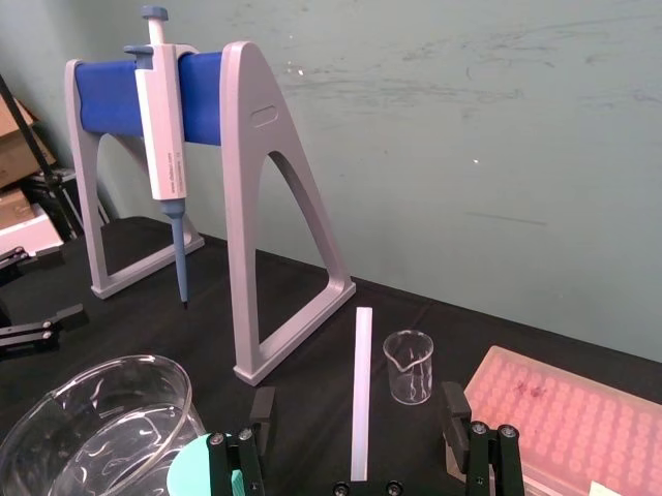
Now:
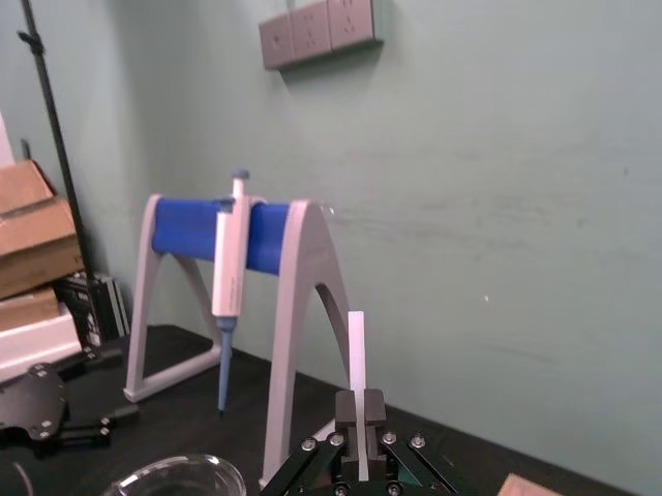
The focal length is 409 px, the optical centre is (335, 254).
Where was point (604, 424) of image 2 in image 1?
[592, 284]
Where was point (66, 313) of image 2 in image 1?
[42, 214]
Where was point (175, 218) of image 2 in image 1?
[99, 87]
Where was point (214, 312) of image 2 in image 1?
[155, 196]
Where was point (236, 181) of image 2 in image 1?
[151, 24]
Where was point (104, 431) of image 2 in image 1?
[47, 335]
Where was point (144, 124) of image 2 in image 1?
out of view
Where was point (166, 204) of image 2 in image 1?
[85, 70]
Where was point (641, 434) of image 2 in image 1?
[628, 291]
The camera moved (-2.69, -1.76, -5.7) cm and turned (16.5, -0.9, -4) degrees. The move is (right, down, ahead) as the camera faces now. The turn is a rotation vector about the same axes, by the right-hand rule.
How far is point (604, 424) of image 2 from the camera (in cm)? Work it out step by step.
Match in image 1: (592, 284)
Lens distortion: small
With the camera's turn undone = (592, 284) rotated by (-16.5, 0.9, 4) degrees = (613, 430)
Disparity in x = 613 - 604 = 9 px, too small to triangulate
Depth ≈ 60.4 cm
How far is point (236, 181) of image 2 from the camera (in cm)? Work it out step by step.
Match in image 1: (151, 24)
Lens distortion: small
With the camera's turn undone = (151, 24) rotated by (-16.5, 0.9, 4) degrees = (189, 151)
Disparity in x = 189 - 236 = -47 px
Pixels from centre = 189 - 335 = -146 px
Depth = (focal length × move right - pixels from centre × move ahead) / disparity = (409 × (-2.69) - (-146) × (-5.7)) / (-47) = (-1100.21 - 832.2) / (-47) = -1932.41 / (-47) = 41.1 cm
